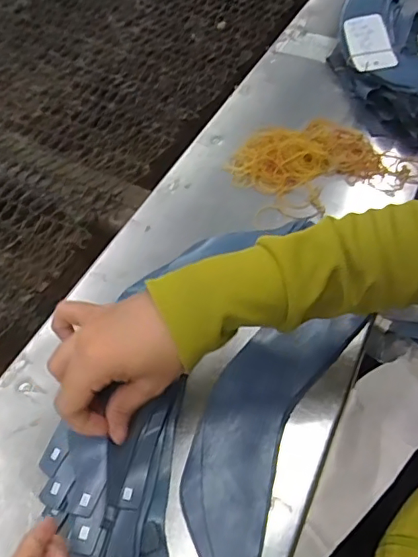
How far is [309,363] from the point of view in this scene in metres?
0.449

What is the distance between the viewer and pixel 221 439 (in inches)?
15.69

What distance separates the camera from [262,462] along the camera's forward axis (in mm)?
389

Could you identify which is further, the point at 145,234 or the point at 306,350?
the point at 145,234

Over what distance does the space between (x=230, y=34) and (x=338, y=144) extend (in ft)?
1.190

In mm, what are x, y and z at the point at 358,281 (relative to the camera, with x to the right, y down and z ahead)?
(100, 2, 345)

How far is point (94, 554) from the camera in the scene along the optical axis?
344mm

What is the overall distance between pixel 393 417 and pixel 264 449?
0.138 metres

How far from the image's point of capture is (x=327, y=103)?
68.6cm

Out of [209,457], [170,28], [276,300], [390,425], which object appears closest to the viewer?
[276,300]

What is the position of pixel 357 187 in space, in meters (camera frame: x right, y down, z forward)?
(0.169, -0.103, 0.588)

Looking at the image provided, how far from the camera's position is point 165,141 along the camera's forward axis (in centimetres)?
66.8

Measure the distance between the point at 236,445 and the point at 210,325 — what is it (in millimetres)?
119

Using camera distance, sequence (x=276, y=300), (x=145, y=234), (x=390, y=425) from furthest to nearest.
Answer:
(x=145, y=234)
(x=390, y=425)
(x=276, y=300)

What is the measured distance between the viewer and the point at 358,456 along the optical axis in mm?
447

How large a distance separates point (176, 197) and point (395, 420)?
0.312m

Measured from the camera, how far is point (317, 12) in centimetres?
83.0

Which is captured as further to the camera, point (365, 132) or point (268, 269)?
point (365, 132)

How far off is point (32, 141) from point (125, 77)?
188 mm

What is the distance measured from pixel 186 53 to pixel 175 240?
0.422m

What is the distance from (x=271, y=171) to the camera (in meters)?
0.580

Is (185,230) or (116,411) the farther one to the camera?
(185,230)

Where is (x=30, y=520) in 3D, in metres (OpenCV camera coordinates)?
(-0.119, 0.161, 0.348)
